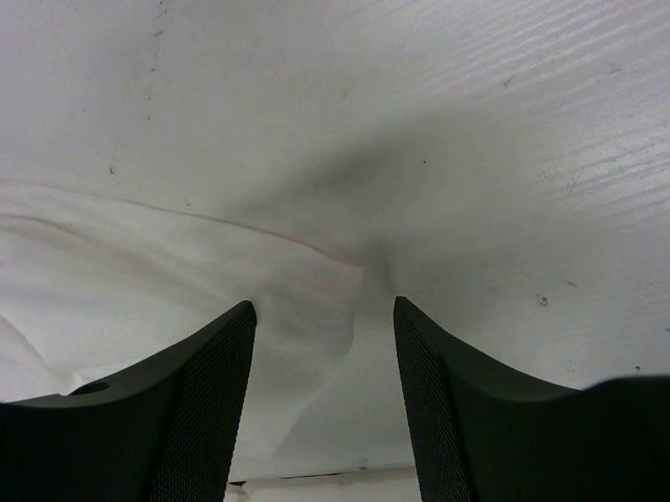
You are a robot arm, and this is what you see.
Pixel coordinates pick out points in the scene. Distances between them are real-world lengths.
> Next, the distance between the spot at pixel (x=606, y=19) and the spot at pixel (x=464, y=385). Round it. Answer in a sentence.
The distance separating the spot at pixel (x=606, y=19) and the spot at pixel (x=464, y=385) is roughly 4 inches.
> Which of the spot at pixel (x=4, y=274) and the spot at pixel (x=132, y=406) is the camera farther from? Answer in a sentence.
Between the spot at pixel (x=4, y=274) and the spot at pixel (x=132, y=406), the greater distance from the camera belongs to the spot at pixel (x=4, y=274).
> The spot at pixel (x=4, y=274) and the spot at pixel (x=132, y=406): distance? Round it. Answer in a sentence.
From the spot at pixel (x=4, y=274) to the spot at pixel (x=132, y=406) it is 8 inches.
